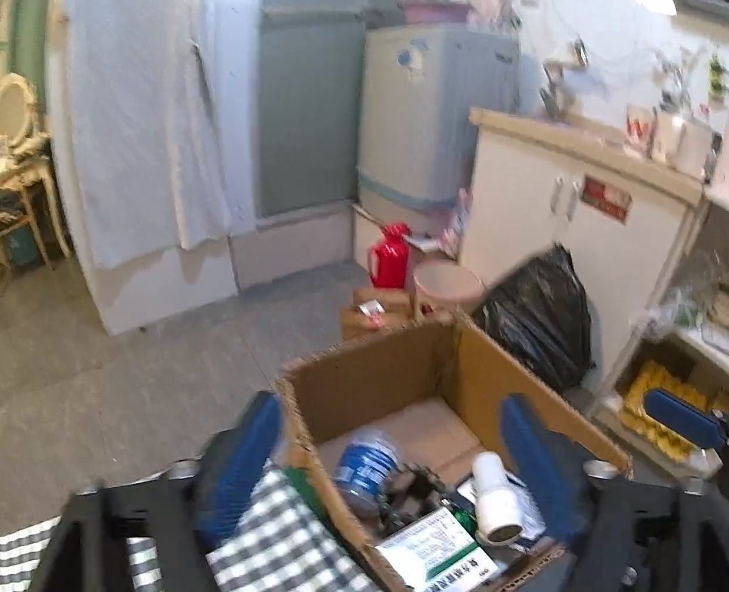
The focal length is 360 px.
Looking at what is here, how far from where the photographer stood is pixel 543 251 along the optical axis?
90.3 centimetres

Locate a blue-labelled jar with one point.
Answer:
[366,468]

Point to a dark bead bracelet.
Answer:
(410,488)

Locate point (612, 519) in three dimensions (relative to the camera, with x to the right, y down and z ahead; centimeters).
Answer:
(5.7, 5.2, 5.7)

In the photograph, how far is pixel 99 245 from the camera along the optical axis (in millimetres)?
998

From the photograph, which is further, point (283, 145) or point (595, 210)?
point (283, 145)

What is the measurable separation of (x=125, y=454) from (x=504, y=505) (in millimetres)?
1042

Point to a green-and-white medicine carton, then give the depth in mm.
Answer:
(440,556), 231 mm

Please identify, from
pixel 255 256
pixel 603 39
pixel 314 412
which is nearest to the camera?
pixel 314 412

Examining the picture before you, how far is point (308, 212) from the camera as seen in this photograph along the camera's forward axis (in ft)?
5.055

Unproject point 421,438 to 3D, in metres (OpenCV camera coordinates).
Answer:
(0.070, 0.181, 0.432)

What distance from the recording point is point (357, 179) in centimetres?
158.4

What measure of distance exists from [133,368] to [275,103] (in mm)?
1105

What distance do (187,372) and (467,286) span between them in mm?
1009

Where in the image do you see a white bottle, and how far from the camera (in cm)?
[496,500], 27.3 cm

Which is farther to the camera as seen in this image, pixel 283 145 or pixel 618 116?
pixel 283 145

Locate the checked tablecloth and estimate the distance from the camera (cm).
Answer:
[287, 565], 21.3 cm

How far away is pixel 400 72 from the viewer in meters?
1.093

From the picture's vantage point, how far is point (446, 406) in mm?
474

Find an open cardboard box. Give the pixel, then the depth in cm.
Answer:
(381, 365), 40.0 cm

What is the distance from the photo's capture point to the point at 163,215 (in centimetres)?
112.5

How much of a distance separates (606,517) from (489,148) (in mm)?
1149

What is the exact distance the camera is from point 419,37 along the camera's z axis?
37.56 inches
